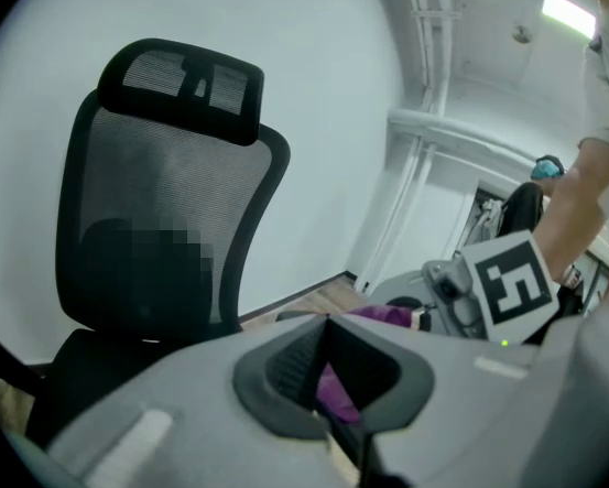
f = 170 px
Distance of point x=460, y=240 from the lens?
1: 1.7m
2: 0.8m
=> 1
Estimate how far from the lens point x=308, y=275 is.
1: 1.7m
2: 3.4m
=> 1
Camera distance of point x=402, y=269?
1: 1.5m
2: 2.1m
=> 2
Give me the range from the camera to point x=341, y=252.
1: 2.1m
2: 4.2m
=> 1
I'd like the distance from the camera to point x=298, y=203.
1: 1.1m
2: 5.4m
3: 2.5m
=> 1
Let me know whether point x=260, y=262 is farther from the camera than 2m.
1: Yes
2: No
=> 2
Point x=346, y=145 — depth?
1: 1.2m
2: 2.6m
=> 1
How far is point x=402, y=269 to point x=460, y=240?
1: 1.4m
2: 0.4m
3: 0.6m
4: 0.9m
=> 4
